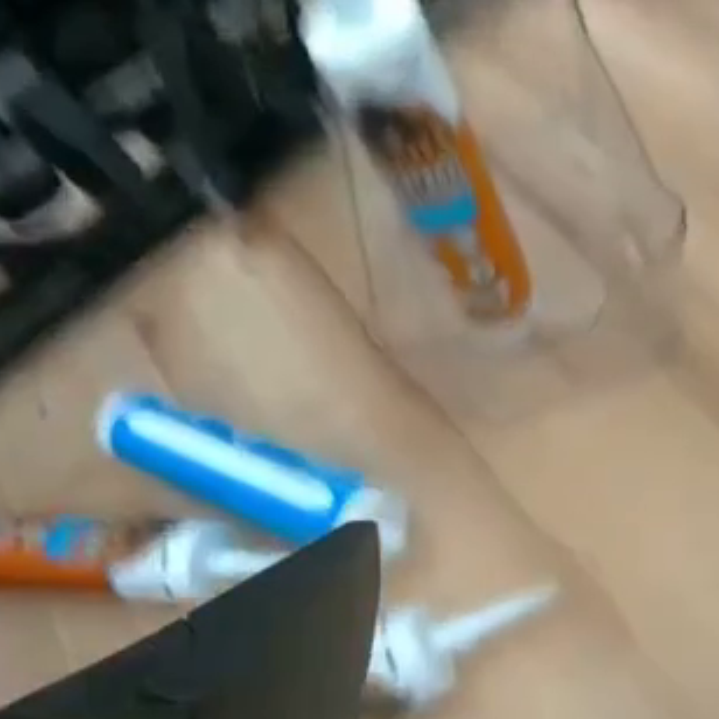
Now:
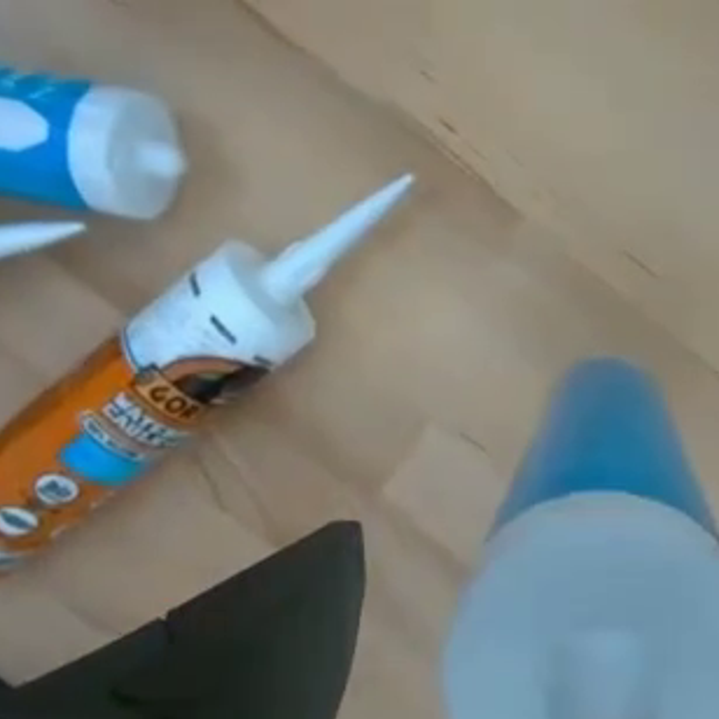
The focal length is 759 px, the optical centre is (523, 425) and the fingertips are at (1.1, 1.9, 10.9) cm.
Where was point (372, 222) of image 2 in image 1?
[520, 615]
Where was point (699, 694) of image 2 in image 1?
out of view
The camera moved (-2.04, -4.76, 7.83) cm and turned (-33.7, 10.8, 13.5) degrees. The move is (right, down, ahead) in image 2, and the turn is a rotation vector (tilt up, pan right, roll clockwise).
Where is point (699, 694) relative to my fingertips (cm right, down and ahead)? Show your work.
Same point in image 1: out of view, so can't triangulate
Depth ≈ 10.2 cm
Right of the camera = (x − centre x) × depth ÷ focal length = (699 − 523) × 10.2 ÷ 759 = 2.4 cm
Down from the camera = (y − centre y) × depth ÷ focal length = (694 − 425) × 10.2 ÷ 759 = 3.6 cm
From the fingertips = (right, down, depth) − fingertips = (2.4, 3.6, 10.2) − (1.1, 1.9, 10.9) = (1.3, 1.7, -0.7) cm
Between the fingers? maybe
